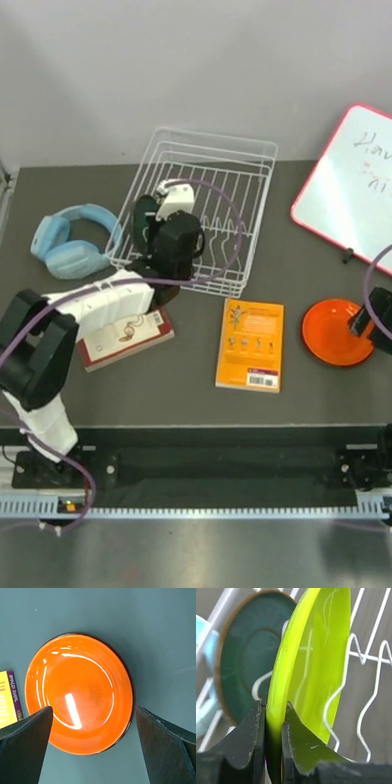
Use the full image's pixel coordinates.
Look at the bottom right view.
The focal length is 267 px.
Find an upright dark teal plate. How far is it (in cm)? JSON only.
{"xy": [246, 663], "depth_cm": 24.7}
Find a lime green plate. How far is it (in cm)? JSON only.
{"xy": [313, 646], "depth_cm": 18.0}
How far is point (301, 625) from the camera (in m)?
0.112
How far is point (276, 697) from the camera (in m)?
0.106
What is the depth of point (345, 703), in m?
0.289
